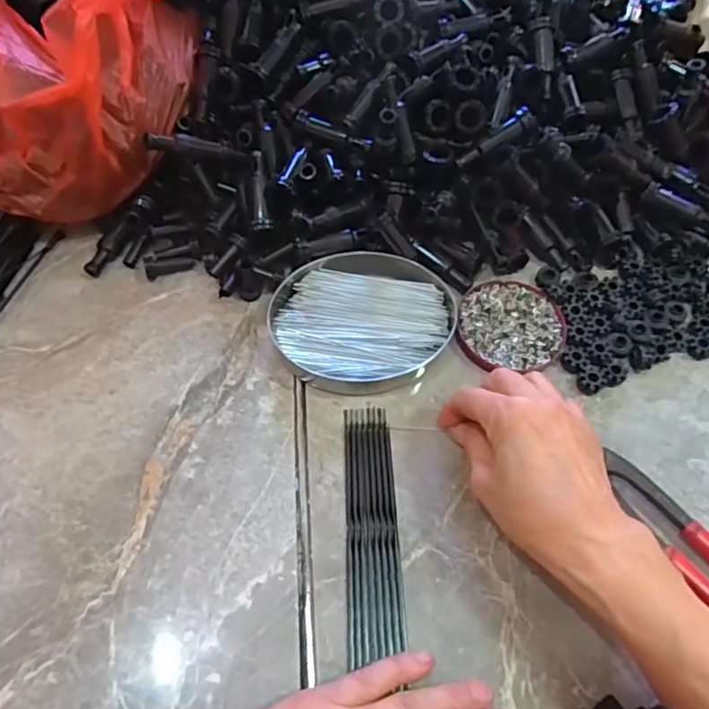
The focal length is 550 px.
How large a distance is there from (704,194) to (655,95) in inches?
3.78

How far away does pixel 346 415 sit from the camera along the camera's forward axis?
393mm

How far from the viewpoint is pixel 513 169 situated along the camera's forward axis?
0.425 m

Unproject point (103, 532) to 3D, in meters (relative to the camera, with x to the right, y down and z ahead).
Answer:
(-0.158, 0.112, 0.345)

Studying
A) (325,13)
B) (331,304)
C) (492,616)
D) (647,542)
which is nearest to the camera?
(647,542)

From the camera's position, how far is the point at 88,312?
0.427 metres

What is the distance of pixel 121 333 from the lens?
0.417 meters

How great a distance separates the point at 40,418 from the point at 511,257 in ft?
1.217

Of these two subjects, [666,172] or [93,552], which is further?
[666,172]

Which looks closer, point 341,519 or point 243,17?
point 341,519

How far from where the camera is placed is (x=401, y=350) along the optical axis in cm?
40.9

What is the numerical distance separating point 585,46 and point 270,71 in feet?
0.877

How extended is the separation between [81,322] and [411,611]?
12.42 inches

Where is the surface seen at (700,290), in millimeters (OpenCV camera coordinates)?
(274, -51, 440)

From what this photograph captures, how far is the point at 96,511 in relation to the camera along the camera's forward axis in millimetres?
353

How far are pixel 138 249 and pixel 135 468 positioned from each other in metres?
0.187

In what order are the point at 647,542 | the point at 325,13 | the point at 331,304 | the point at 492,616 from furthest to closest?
the point at 325,13, the point at 331,304, the point at 492,616, the point at 647,542

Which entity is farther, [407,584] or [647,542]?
[407,584]

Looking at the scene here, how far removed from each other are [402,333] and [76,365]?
24.2 cm

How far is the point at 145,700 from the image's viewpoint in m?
0.302

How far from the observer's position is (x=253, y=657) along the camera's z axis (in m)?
0.315

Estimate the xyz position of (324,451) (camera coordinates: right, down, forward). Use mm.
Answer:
(-20, 66, 379)

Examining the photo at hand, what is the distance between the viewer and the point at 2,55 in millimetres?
388
